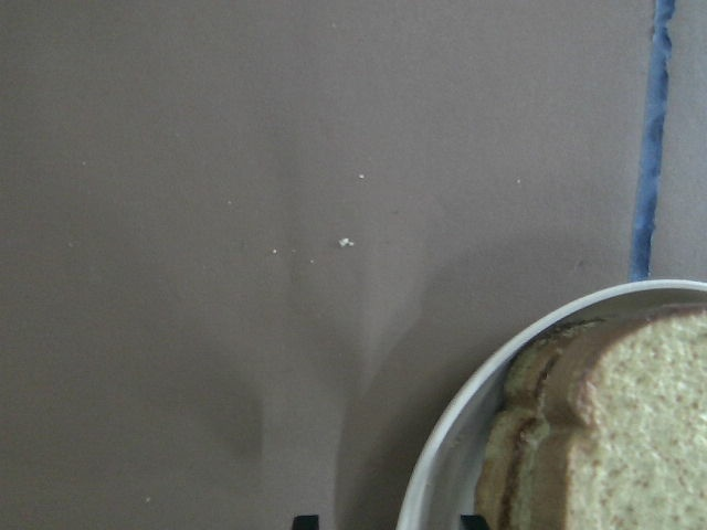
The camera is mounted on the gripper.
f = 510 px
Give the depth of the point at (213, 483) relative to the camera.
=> 0.175 meters
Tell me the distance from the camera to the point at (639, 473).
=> 0.140 meters
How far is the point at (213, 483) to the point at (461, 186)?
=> 0.136 meters
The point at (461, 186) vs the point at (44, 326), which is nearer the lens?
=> the point at (44, 326)
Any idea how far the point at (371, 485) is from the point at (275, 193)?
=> 0.110 meters
